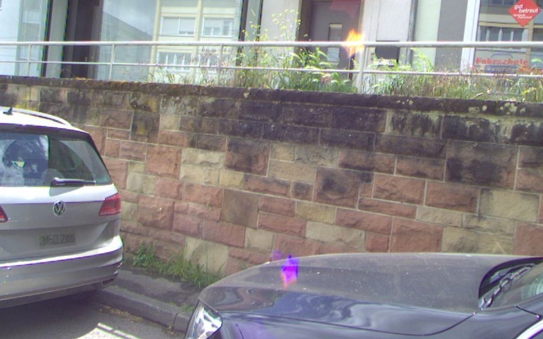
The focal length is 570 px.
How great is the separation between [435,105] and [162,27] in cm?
745

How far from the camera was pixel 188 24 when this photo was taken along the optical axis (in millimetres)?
10458

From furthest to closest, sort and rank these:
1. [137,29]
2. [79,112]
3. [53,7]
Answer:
[53,7], [137,29], [79,112]

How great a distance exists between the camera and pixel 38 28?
12291 mm

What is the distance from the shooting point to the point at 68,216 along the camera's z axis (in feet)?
13.8

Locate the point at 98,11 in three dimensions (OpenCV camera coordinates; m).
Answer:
(-3.76, -3.33, 12.67)

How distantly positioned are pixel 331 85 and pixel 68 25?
915 cm

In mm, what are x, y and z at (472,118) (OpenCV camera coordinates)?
(1514, -369, 4216)

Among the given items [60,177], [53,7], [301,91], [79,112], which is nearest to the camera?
[60,177]

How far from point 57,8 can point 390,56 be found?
7592 millimetres

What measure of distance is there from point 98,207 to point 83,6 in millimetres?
9297

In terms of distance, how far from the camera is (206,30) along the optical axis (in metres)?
11.0

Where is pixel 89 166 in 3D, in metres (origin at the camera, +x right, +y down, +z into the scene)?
(-1.41, -0.02, 4.52)

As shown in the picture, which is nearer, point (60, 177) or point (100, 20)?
point (60, 177)

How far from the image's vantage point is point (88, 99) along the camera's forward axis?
657 centimetres

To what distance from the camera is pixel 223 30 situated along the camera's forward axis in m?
10.2

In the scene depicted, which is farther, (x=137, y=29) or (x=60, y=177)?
(x=137, y=29)

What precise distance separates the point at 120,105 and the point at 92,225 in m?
2.16

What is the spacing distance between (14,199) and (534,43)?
3.83 m

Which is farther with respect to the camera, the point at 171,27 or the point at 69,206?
the point at 171,27

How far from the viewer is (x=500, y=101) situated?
14.3 feet

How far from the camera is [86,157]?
4.54 m

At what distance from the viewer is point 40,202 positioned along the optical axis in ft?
13.2
